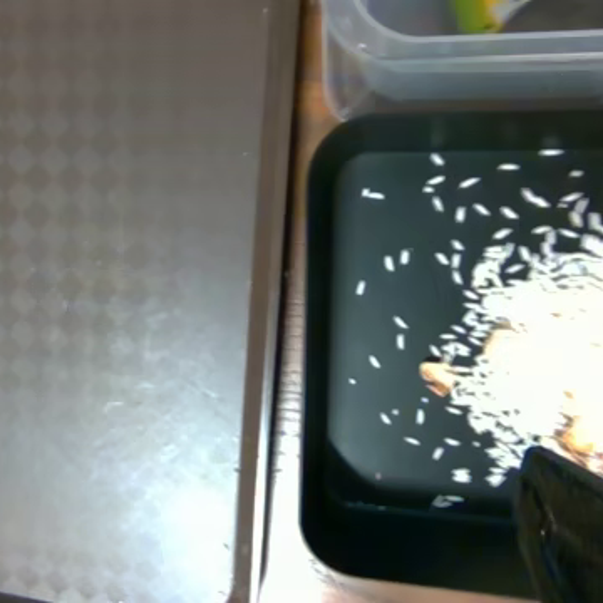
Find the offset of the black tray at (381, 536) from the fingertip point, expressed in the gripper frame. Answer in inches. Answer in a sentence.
The move that takes the tool tip to the black tray at (381, 536), in its own frame, is 3 inches to the right, 5 inches down and 4 inches forward.
